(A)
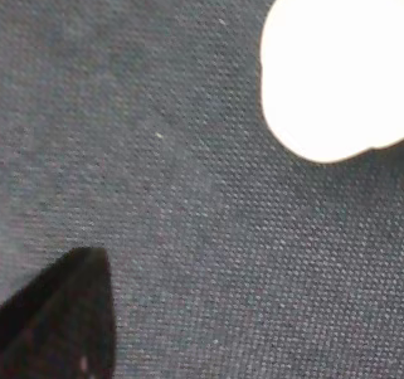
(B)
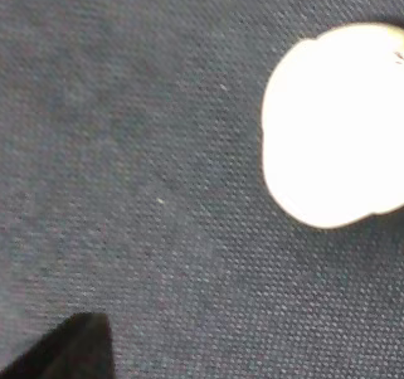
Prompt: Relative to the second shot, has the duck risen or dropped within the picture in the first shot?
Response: Risen.

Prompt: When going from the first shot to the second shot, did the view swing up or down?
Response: Up.

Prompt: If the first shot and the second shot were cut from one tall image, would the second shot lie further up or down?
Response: Up.

